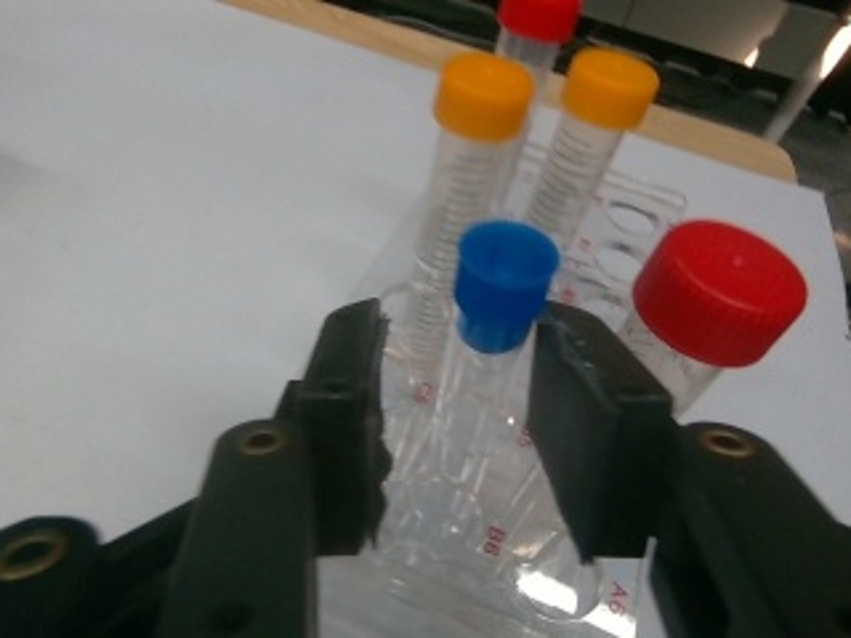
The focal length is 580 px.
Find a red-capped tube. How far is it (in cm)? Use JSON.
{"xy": [716, 299], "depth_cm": 7.7}
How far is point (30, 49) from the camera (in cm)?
33.8
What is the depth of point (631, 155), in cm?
34.3
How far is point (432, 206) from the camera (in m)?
0.15
